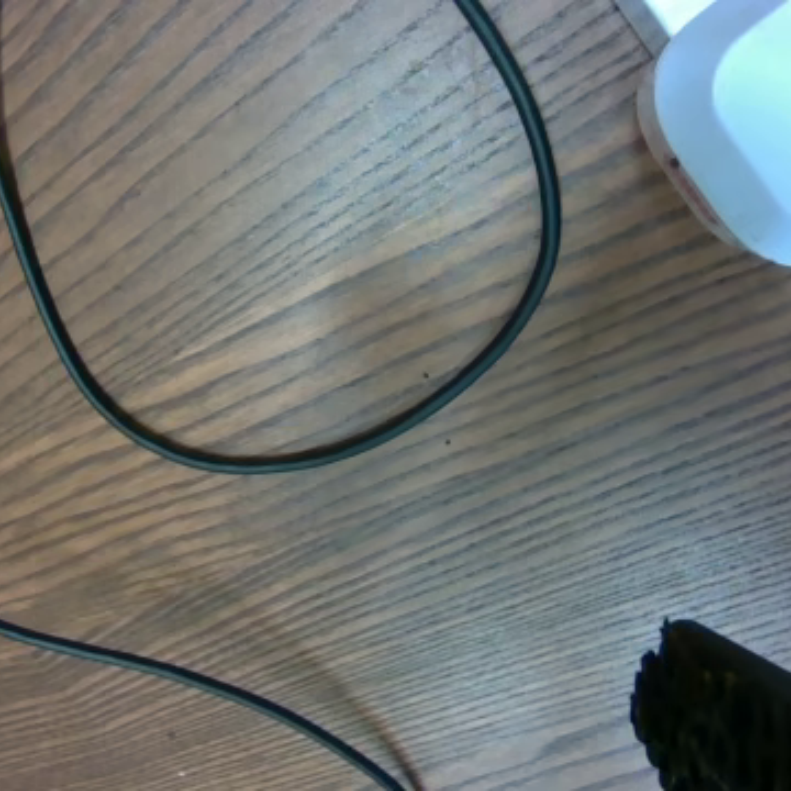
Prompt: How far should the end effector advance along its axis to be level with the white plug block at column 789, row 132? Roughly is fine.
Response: approximately 52 millimeters

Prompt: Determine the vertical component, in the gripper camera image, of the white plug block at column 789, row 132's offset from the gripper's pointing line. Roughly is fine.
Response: 62 millimeters up

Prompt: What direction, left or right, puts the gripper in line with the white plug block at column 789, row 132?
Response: right

